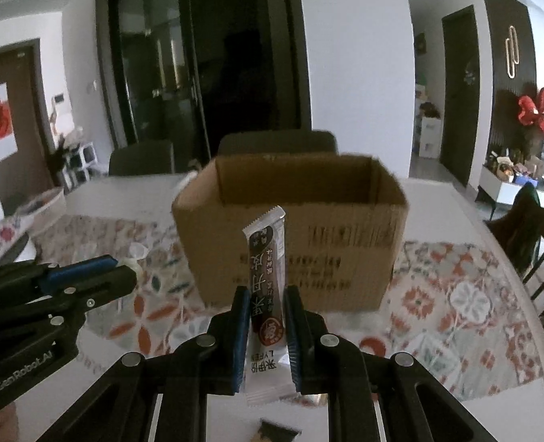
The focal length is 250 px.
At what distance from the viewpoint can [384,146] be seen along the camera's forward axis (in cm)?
128.9

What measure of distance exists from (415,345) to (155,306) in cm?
34.5

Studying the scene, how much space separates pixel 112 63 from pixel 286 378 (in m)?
2.249

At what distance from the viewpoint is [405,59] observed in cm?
98.9

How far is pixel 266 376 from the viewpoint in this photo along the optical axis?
9.4 centimetres

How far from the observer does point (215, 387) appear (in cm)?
6.2

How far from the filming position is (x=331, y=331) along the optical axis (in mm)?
265

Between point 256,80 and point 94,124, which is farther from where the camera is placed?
point 94,124

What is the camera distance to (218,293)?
0.294 meters

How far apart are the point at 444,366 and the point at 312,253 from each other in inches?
8.19

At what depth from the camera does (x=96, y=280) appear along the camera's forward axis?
0.104 meters

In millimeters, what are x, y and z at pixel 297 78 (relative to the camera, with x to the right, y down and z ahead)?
(146, -805, 1240)

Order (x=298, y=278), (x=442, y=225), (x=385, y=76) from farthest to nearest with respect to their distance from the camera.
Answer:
(x=385, y=76)
(x=442, y=225)
(x=298, y=278)

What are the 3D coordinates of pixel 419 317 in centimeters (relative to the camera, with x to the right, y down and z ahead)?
(18.9, 12.1, 25.9)

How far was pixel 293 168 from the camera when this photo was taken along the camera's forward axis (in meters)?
0.342

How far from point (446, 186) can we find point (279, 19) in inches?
52.21

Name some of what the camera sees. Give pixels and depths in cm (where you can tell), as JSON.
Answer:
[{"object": "table", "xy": [511, 425]}, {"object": "brown snack stick", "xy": [266, 271], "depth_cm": 12.1}, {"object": "open cardboard box", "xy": [291, 227], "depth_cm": 22.3}]

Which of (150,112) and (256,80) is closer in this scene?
(256,80)
